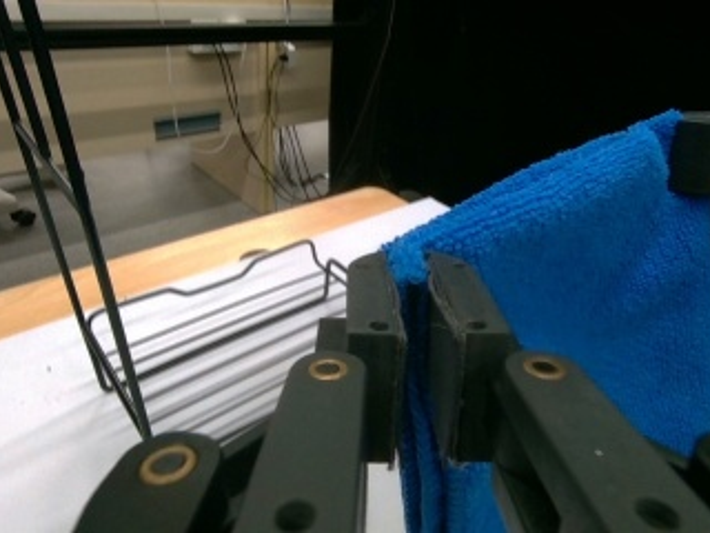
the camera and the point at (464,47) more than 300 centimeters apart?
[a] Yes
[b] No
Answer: b
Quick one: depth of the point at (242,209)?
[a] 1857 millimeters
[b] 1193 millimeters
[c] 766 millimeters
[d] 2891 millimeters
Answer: a
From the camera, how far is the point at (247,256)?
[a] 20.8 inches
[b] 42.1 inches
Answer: a
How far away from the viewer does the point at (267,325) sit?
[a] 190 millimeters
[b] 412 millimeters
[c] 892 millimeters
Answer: b
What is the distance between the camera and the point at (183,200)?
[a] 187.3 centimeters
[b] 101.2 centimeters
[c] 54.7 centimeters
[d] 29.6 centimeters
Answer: a
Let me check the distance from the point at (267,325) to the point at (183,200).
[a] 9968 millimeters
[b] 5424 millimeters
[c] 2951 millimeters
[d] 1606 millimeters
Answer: d
